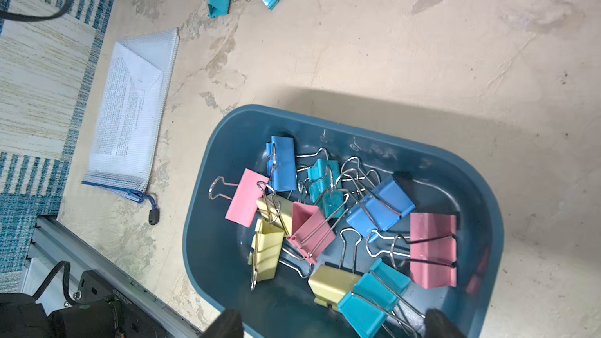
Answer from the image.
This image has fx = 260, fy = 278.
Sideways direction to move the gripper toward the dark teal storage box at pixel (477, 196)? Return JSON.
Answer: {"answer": "right"}
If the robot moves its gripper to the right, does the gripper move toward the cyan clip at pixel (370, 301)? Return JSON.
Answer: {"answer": true}
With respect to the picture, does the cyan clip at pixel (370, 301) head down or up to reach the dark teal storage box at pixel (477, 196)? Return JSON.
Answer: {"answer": "up"}
